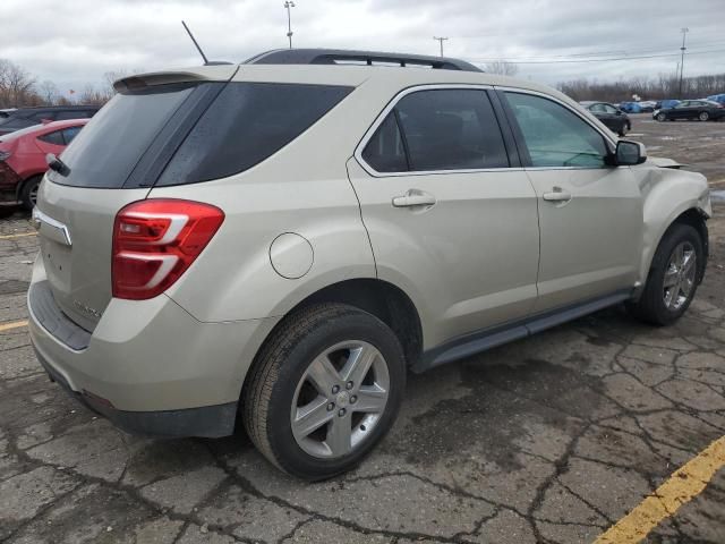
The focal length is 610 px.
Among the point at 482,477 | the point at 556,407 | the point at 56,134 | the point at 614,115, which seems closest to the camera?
the point at 482,477

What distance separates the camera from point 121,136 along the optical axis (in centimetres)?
256

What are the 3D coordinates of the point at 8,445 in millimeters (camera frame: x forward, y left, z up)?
(2963, 1730, -850)

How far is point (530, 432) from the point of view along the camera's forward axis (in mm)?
3047

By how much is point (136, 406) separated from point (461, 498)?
4.47 ft

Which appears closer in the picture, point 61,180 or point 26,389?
point 61,180

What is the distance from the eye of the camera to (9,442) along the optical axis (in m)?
2.99

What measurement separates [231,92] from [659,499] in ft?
7.94

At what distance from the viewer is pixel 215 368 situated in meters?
2.26

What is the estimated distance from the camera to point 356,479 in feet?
8.80

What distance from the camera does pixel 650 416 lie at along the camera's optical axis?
3.21 meters

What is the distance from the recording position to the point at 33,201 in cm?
923

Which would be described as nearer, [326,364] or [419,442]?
[326,364]

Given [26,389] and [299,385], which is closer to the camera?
[299,385]

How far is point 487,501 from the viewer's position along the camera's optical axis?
2.52 metres

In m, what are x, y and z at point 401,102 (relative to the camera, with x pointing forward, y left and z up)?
(2.84, -0.18, 0.79)

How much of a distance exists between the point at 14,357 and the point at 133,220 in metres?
2.46

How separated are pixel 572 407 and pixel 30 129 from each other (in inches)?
363

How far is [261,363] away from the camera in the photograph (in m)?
2.38

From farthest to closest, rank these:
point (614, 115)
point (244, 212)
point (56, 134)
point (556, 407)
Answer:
point (614, 115) → point (56, 134) → point (556, 407) → point (244, 212)

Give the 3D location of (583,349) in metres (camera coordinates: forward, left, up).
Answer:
(4.08, -1.49, -0.52)

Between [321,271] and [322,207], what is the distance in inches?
10.3

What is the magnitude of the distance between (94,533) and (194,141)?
1557 millimetres
